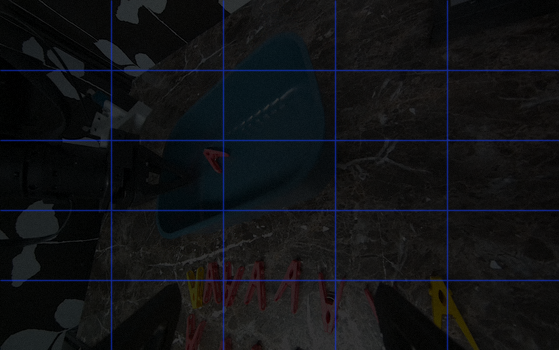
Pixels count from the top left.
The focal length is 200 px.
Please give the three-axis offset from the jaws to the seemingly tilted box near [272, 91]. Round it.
Left by 1 centimetre, then up by 7 centimetres, then forward by 21 centimetres
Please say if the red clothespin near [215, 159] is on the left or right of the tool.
Left
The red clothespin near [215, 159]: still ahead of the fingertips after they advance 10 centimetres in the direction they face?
Yes
